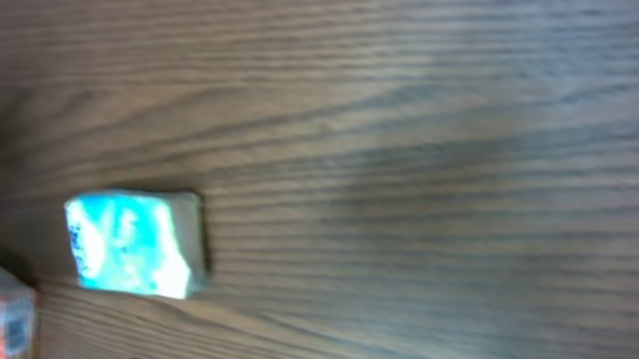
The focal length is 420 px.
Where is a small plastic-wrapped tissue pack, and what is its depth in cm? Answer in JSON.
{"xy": [137, 240], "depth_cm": 21.4}
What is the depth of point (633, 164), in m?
0.160
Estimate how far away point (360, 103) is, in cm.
18.8
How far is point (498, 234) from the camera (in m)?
0.183
